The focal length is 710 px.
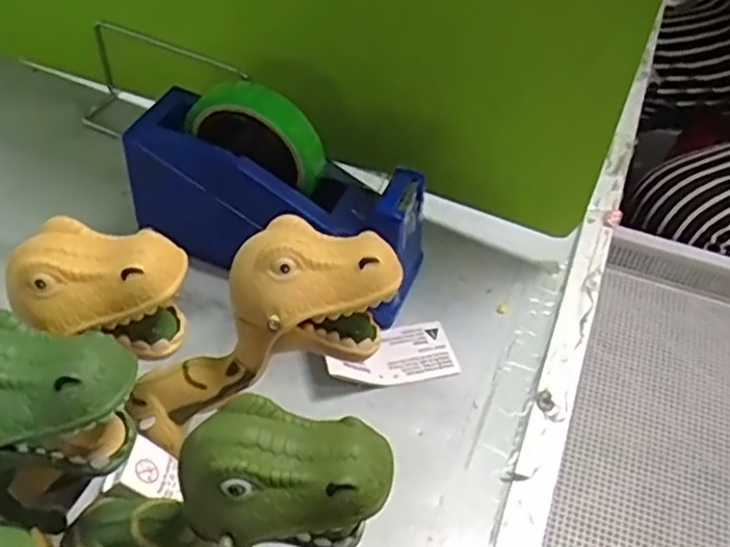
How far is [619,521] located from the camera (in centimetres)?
66.9

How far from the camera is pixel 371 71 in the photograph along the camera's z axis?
1.790 feet

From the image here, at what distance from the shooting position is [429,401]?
0.459 metres

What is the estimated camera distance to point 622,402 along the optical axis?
2.507ft

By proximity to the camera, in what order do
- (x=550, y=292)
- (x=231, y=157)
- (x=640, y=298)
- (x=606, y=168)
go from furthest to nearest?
(x=640, y=298) > (x=606, y=168) > (x=550, y=292) > (x=231, y=157)

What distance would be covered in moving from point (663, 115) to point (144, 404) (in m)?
1.167

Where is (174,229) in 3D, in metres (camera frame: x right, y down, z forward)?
(-0.135, -0.031, 0.502)

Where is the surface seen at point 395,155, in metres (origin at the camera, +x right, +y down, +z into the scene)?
(0.025, -0.098, 0.588)

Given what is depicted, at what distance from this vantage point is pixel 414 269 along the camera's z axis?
522 millimetres

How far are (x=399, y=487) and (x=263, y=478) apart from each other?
0.671ft

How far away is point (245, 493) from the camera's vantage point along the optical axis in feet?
0.744

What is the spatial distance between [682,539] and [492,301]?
1.107ft

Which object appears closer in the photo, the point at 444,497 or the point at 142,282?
the point at 142,282

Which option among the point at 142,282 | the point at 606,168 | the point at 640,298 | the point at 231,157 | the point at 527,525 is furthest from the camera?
the point at 640,298

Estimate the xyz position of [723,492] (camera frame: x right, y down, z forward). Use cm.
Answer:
(35.6, 21.8, 70.6)

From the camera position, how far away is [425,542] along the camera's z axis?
1.307 ft

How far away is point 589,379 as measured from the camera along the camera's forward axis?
0.782 meters

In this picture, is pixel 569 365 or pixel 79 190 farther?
pixel 79 190

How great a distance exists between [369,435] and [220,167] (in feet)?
0.890

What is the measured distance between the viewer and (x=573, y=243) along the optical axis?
573 mm

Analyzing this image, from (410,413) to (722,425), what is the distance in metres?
0.469

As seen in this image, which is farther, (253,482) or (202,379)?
(202,379)

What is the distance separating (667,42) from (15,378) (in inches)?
55.91
